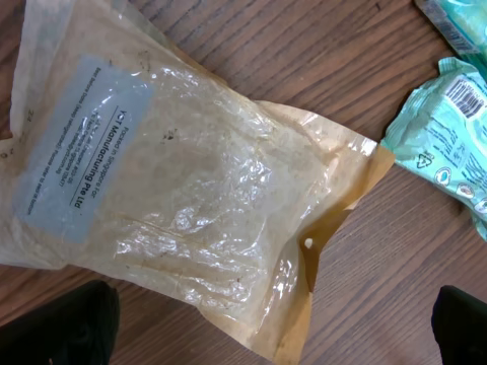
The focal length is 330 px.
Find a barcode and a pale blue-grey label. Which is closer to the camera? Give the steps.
Barcode: at (469, 101), depth ≈ 20.2 cm
Pale blue-grey label: at (103, 101), depth ≈ 14.1 cm
Compare the depths: 14.1 < 20.2
Closer: pale blue-grey label
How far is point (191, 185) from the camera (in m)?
0.161
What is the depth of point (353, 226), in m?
0.239
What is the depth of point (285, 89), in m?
0.196
